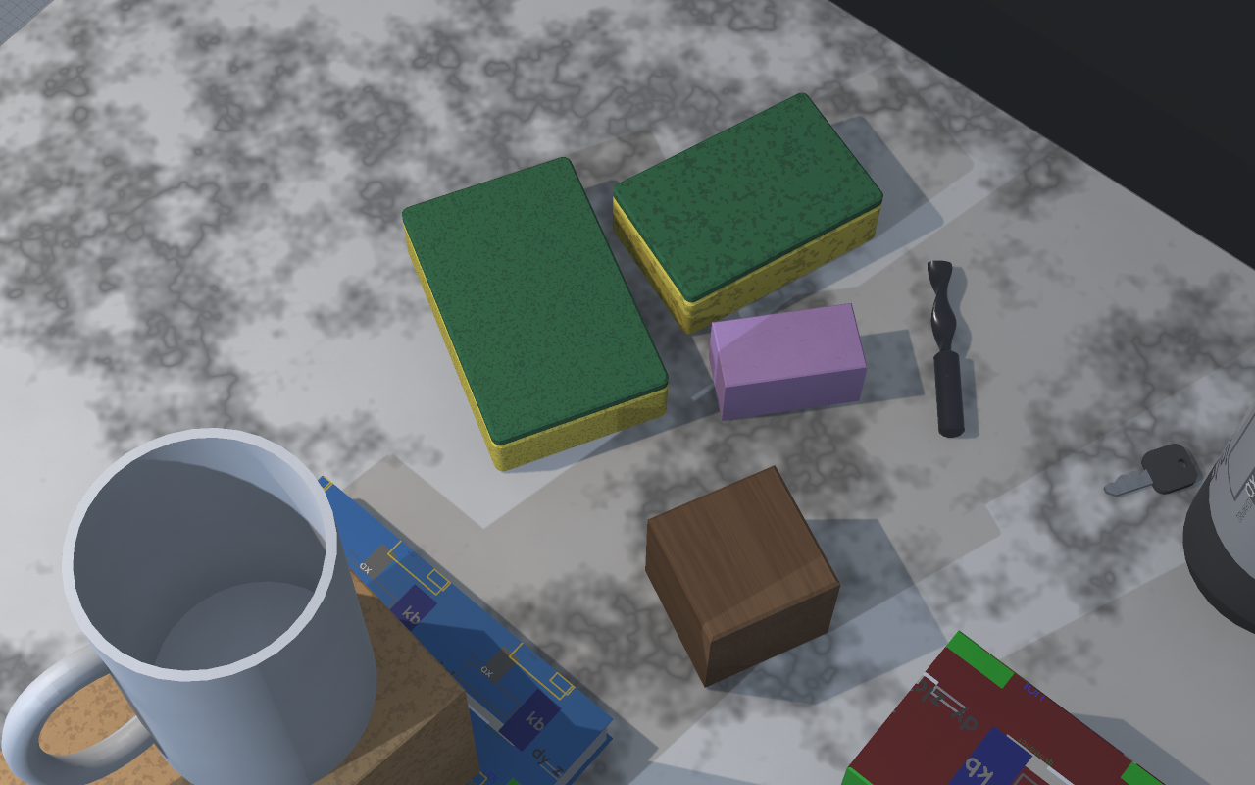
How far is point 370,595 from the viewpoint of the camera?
2.207 feet

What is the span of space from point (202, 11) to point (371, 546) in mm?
283

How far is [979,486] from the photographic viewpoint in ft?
2.69

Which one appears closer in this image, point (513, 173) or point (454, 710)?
point (454, 710)

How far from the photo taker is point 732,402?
0.82 meters

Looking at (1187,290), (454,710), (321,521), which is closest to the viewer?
(321,521)

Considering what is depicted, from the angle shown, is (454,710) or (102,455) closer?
(454,710)

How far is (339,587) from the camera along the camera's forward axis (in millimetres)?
569

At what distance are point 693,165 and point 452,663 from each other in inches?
9.06

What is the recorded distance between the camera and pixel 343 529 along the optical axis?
782 mm

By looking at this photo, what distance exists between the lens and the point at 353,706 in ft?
2.06

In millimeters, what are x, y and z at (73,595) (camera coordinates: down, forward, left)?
(54, 553, 148)

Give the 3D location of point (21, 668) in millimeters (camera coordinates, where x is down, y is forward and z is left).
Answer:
(104, 781, 229)

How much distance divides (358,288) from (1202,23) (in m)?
0.60

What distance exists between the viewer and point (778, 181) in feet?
2.77

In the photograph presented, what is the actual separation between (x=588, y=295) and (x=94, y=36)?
0.27m

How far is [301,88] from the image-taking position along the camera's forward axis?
90.2 cm
